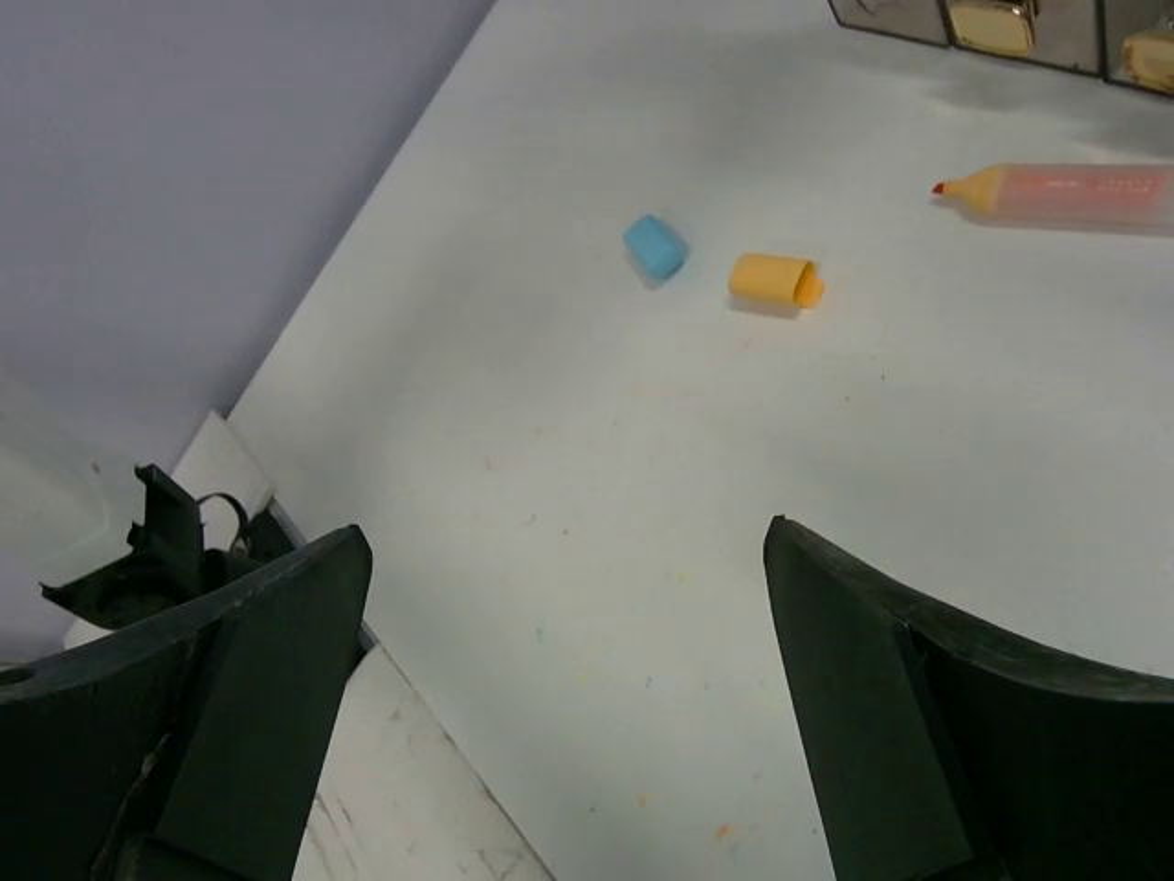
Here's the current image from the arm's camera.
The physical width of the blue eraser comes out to 1.1 in.
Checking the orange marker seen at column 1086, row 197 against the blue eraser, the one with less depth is the orange marker.
